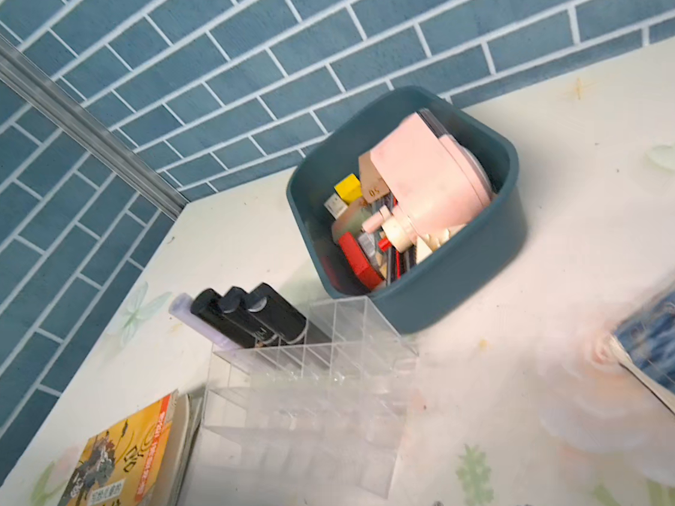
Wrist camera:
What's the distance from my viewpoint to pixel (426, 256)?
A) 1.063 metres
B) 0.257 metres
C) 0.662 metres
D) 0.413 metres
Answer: B) 0.257 metres
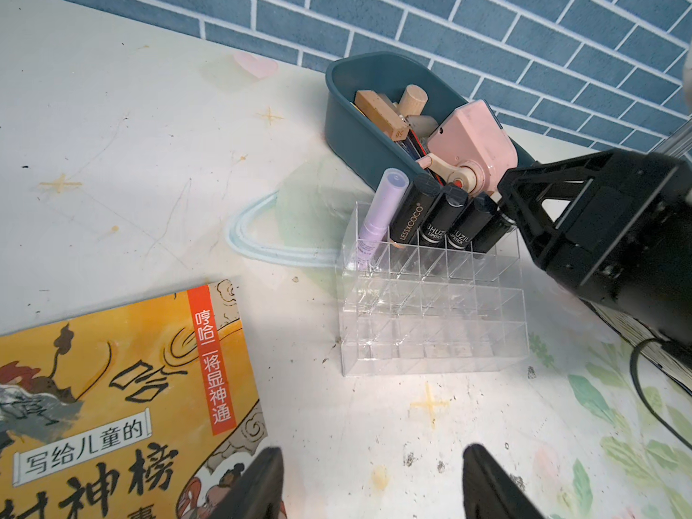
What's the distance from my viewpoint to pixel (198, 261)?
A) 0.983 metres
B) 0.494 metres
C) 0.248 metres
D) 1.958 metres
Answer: C) 0.248 metres
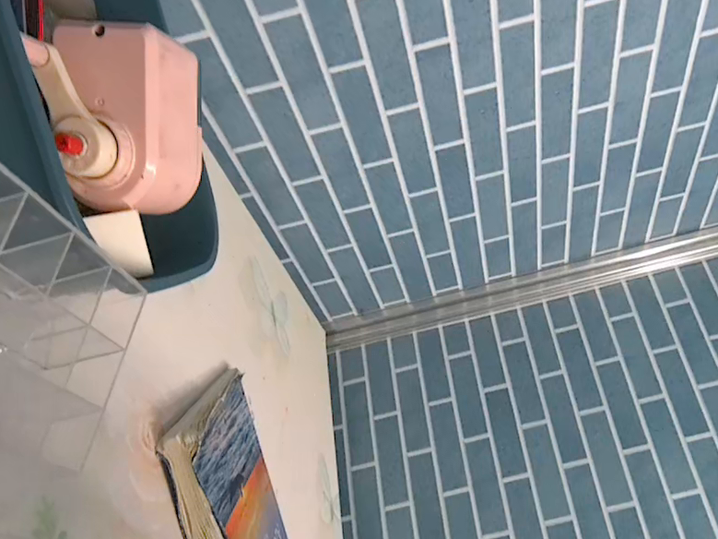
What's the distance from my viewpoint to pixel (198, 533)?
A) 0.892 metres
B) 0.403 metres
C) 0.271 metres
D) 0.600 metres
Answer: B) 0.403 metres
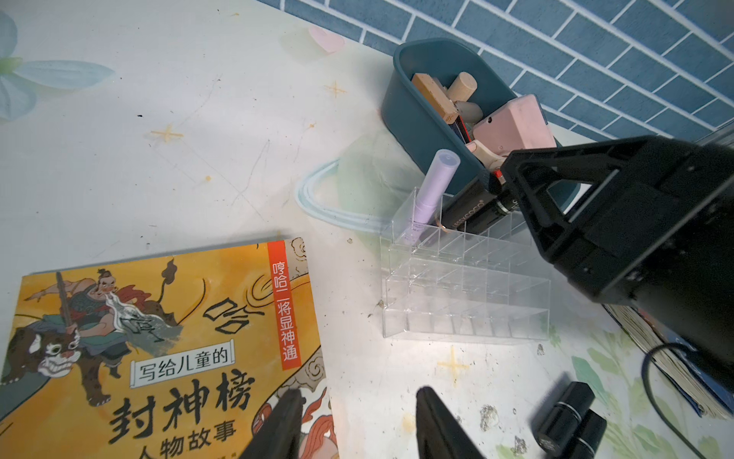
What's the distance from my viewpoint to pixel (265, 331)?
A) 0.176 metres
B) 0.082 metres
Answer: A) 0.176 metres
